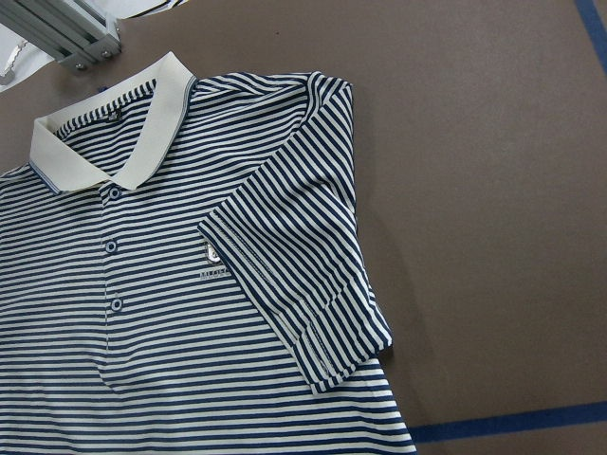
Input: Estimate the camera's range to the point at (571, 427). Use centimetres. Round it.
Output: around 24 centimetres
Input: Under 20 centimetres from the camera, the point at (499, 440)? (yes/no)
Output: no
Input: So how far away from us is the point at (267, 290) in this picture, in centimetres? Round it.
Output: around 32 centimetres
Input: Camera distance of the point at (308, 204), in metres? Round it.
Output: around 0.32 metres
